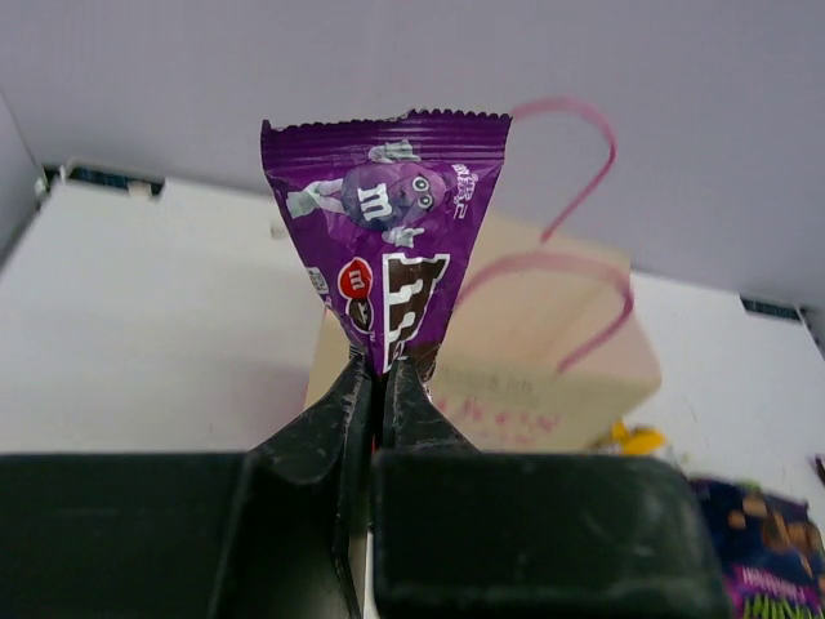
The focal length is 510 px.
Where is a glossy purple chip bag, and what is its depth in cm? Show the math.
Location: (382, 199)
Endpoints: (370, 360), (386, 121)
Span in pixels = √((386 − 370)² + (360 − 121)²) = 240 px
Real span ≈ 5.9 cm
Depth = focal length × real span ÷ span in pixels = 510 × 5.9 ÷ 240 = 12.5 cm
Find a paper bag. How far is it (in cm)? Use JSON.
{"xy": [529, 379], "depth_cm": 29.5}
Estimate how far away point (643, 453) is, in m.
0.55
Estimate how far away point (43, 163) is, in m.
0.63
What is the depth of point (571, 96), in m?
0.55
